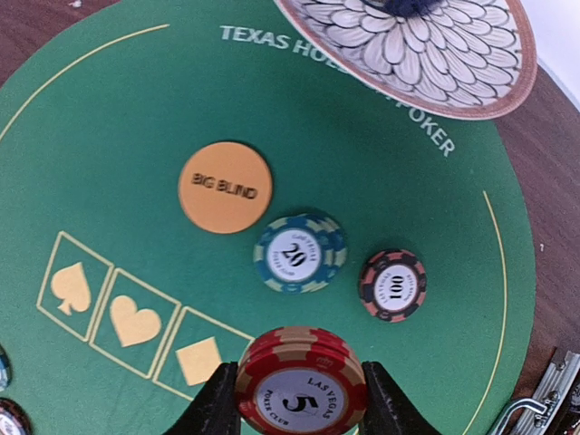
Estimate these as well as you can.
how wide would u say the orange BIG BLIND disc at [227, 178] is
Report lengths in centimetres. 5.0cm
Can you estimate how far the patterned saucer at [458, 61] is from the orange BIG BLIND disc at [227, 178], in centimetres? 17.4cm
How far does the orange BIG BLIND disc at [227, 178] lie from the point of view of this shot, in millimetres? 159mm
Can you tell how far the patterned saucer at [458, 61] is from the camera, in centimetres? 17.4cm
